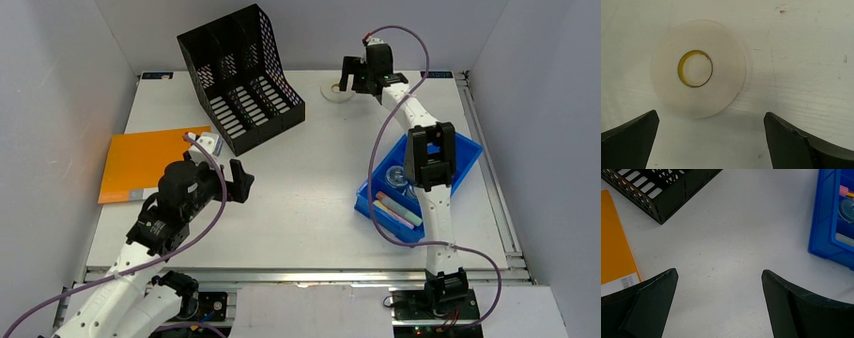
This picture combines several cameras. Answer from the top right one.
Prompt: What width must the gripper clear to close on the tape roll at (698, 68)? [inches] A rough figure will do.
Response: 4

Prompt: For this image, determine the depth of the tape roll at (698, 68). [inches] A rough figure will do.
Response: 9

